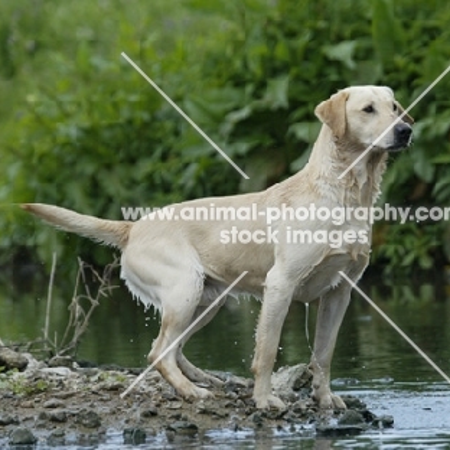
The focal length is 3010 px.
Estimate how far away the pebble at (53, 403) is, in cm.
1840.6
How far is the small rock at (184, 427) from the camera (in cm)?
1750.0
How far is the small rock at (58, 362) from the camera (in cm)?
2189.1
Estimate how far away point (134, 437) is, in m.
17.297
